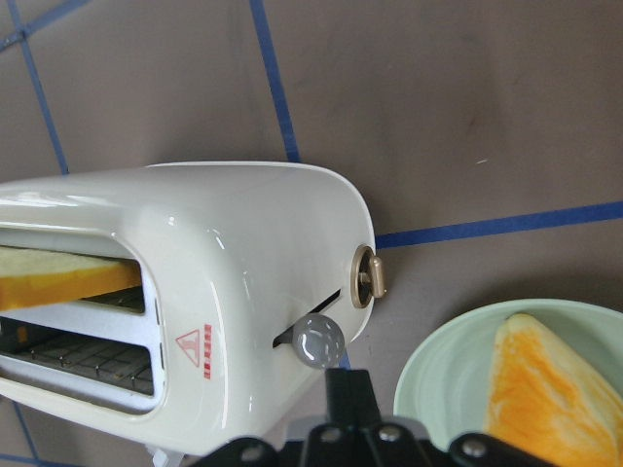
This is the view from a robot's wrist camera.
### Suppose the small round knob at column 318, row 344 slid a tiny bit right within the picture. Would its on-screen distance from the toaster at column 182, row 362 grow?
Yes

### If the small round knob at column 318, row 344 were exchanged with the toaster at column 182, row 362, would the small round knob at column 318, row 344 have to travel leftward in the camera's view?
Yes

